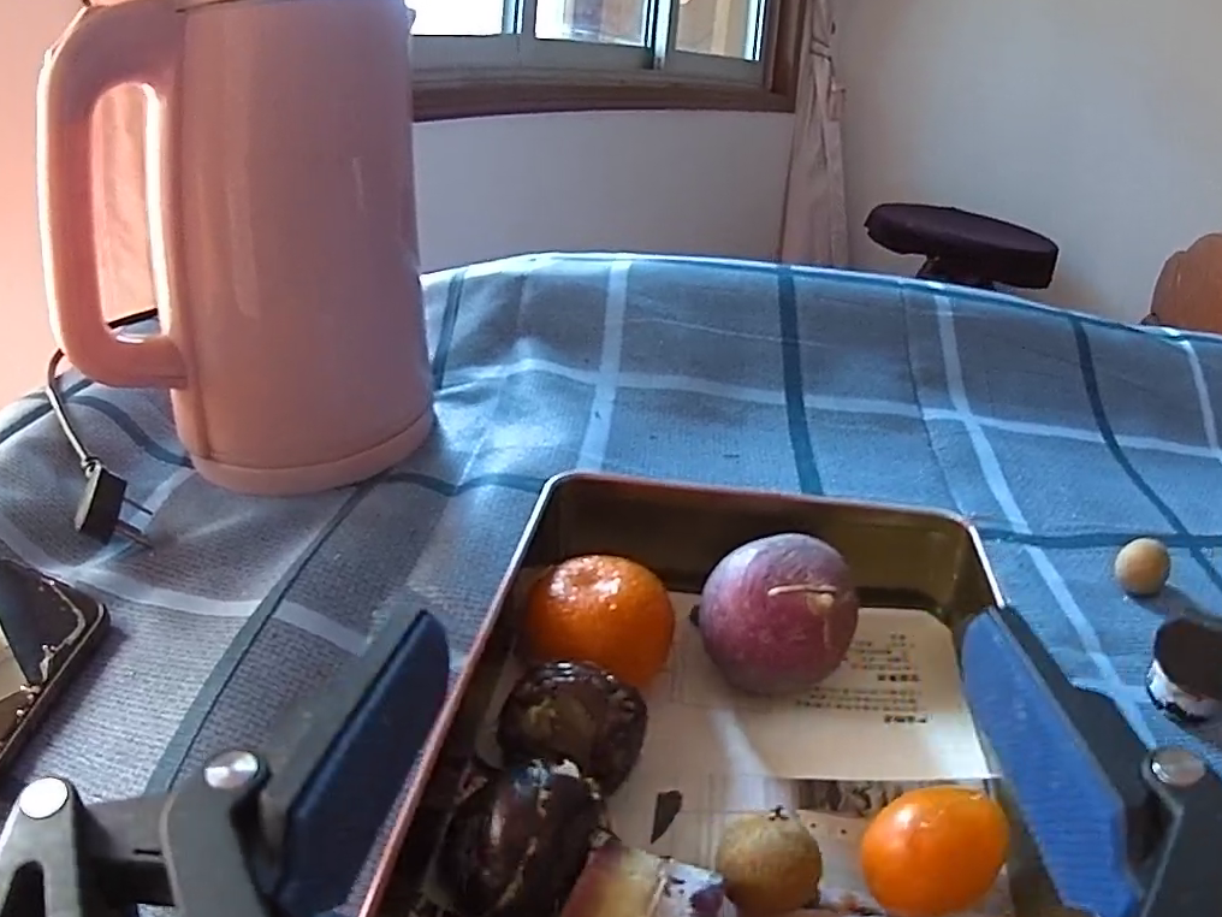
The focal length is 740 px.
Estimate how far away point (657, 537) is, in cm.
26.1
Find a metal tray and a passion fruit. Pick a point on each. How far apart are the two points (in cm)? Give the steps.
Metal tray: at (758, 498), depth ≈ 25.2 cm
Passion fruit: at (778, 613), depth ≈ 20.4 cm
Offset across the image ≈ 2.8 cm
Depth offset = 25.2 - 20.4 = 4.8 cm
Total distance = √(offset across the image² + depth offset²) = √(2.8² + 4.8²) = 5.6 cm
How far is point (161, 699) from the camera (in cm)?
17.7
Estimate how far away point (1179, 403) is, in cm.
44.2
